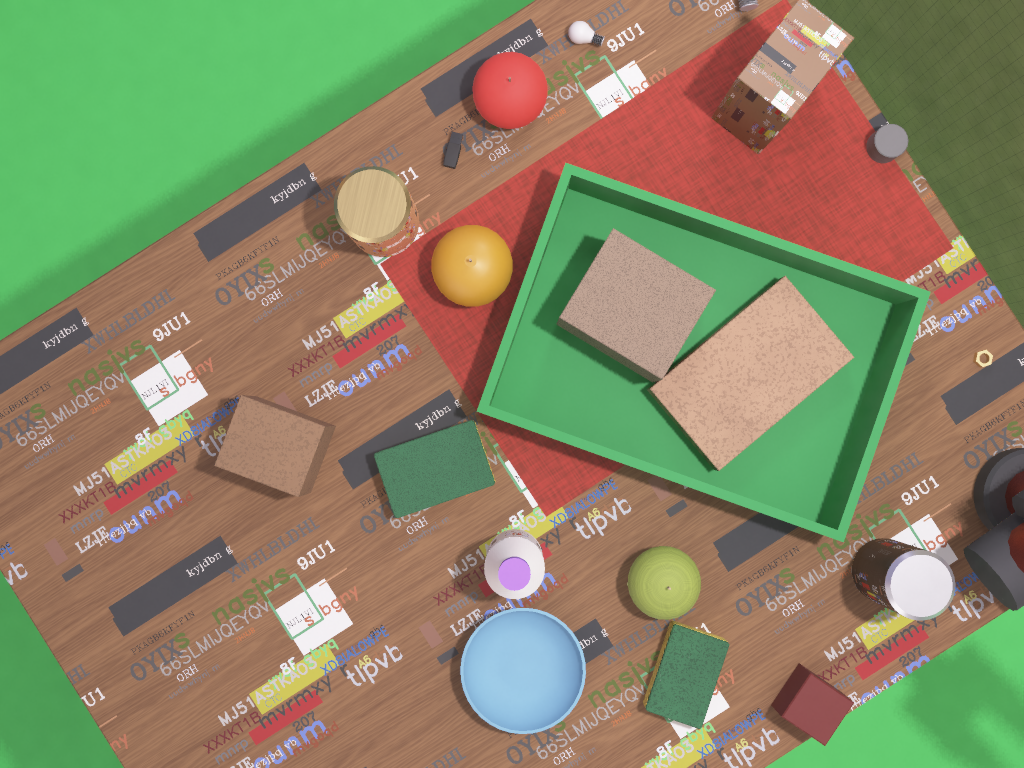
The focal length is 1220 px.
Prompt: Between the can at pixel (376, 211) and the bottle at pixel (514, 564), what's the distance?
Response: 14.1 inches

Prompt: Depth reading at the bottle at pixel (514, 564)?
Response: 44.2 inches

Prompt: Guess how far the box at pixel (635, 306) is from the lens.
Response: 46.5 inches

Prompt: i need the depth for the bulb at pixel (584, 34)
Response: 49.5 inches

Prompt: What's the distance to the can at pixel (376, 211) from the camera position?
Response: 45.8 inches

